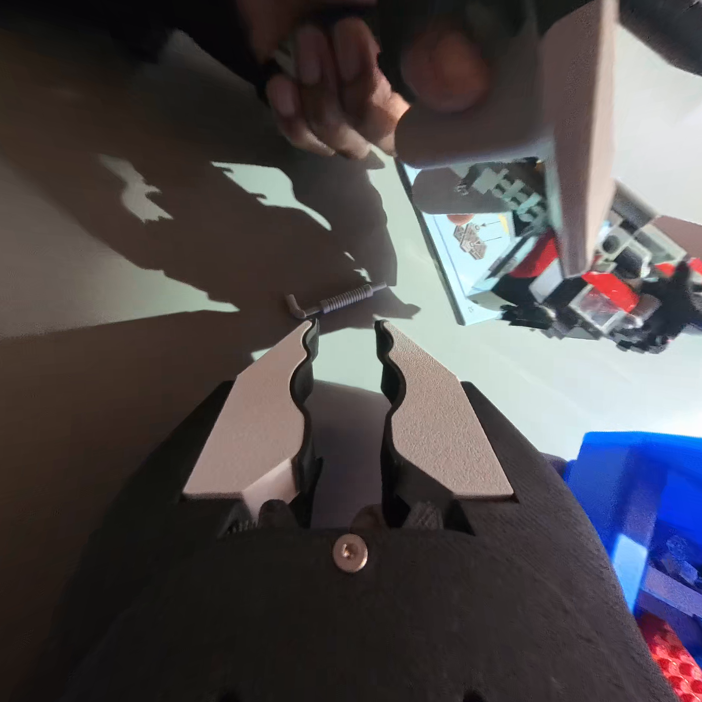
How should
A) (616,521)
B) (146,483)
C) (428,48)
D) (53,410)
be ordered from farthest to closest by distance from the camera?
(53,410)
(616,521)
(428,48)
(146,483)

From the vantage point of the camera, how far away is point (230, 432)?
77 mm

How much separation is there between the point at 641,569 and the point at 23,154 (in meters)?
0.33

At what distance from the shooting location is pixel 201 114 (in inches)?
6.89

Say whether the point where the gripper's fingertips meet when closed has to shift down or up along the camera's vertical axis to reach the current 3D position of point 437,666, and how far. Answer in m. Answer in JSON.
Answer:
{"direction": "down", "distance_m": 0.057}

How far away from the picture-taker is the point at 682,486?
4.85 inches

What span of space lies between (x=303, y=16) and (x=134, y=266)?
5.33 inches

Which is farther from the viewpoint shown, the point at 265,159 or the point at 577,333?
the point at 265,159

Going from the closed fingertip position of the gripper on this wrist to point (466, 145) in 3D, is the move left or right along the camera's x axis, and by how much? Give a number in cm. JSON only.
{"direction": "right", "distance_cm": 3.9}

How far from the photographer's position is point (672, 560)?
149mm

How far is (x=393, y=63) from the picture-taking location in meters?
0.10

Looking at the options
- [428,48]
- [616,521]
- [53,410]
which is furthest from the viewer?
[53,410]

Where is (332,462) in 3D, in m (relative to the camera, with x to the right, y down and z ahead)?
(-0.009, 0.055, 0.145)

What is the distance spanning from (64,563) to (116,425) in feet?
0.19

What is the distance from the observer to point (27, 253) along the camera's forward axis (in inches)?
5.79

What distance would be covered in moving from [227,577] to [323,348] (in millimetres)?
116

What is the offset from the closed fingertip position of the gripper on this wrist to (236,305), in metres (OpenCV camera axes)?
(-0.059, -0.009, 0.002)

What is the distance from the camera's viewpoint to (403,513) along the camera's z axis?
0.470ft

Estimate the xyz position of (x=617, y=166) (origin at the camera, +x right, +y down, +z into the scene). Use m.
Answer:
(0.187, -0.130, 0.207)

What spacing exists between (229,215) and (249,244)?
0.02m

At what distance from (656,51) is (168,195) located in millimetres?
384

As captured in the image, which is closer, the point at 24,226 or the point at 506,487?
the point at 506,487

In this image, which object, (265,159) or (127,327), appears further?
(265,159)

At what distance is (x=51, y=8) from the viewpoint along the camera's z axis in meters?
0.18

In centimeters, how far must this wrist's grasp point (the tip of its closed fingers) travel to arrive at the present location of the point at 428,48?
10.3

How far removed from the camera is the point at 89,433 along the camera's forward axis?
5.30 inches

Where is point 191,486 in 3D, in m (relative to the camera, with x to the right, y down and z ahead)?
(-0.034, 0.029, 0.064)
